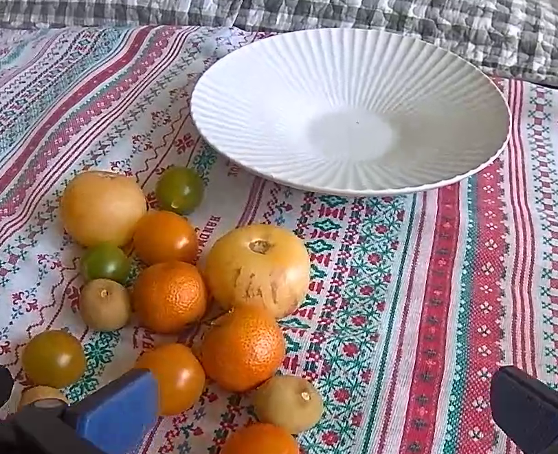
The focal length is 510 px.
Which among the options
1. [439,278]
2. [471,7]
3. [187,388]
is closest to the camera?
[187,388]

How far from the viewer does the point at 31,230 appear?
297mm

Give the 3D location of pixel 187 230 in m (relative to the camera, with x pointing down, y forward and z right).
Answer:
(0.002, 0.272, -0.049)

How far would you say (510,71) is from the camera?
390mm

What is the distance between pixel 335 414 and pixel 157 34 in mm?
400

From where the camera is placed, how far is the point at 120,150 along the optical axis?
34.8 cm

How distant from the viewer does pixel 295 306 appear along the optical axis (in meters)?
0.24

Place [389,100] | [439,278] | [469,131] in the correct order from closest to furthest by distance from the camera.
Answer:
[439,278] → [469,131] → [389,100]

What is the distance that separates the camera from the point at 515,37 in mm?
397

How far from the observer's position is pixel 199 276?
24.2 cm

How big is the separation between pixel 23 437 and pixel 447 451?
17.6 cm

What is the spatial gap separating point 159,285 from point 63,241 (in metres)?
0.10

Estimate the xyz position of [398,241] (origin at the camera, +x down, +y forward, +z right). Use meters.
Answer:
(0.008, 0.283, 0.067)

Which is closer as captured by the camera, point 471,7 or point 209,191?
point 209,191

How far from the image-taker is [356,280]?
0.27m

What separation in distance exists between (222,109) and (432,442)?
24.2 cm

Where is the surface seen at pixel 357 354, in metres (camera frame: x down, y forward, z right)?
(0.059, 0.229, 0.036)

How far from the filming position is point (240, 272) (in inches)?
9.20

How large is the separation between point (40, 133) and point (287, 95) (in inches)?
7.77

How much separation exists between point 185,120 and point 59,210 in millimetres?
126

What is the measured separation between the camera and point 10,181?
0.34 m

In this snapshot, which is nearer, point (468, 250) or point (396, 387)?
point (396, 387)
